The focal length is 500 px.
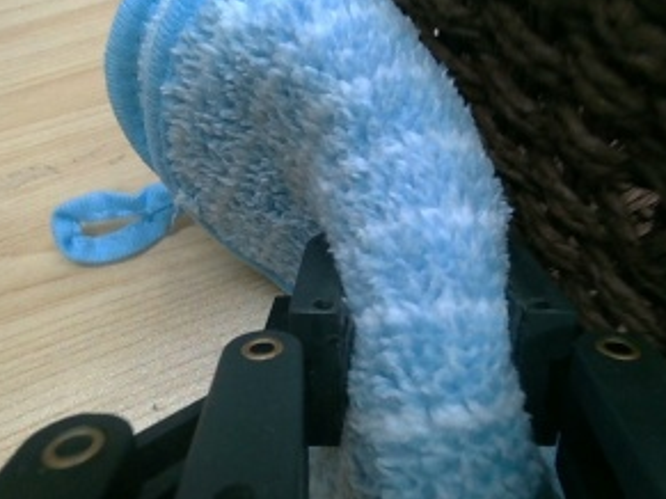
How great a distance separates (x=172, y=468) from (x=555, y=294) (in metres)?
0.06

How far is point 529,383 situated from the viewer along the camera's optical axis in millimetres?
74

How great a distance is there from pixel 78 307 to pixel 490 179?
12.1cm

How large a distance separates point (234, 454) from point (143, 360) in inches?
3.69

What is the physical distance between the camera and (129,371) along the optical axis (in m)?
0.14

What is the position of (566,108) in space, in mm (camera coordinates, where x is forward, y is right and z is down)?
(84, 41, -25)

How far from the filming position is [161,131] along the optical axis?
9.5 centimetres

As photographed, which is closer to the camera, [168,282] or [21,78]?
[168,282]

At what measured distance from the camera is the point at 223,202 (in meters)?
0.10

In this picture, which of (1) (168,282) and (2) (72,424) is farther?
(1) (168,282)

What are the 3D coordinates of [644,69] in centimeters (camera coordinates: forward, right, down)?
(6.8, 4.5, -2.6)

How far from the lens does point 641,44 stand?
0.220 feet

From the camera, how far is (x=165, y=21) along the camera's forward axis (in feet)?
0.28

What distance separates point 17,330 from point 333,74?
0.12 meters

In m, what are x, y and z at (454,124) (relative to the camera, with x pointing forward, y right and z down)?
(0.078, 0.019, -0.020)

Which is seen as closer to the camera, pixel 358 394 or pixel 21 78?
pixel 358 394

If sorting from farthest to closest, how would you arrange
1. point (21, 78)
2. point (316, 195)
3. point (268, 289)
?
point (21, 78), point (268, 289), point (316, 195)

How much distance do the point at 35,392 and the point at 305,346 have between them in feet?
0.32

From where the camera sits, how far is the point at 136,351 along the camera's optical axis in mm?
139

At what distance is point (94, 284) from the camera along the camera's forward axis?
0.15 metres

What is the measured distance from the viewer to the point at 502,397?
70 mm

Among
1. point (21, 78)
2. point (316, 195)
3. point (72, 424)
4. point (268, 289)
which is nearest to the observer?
point (72, 424)

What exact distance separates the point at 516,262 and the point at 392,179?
0.093 ft
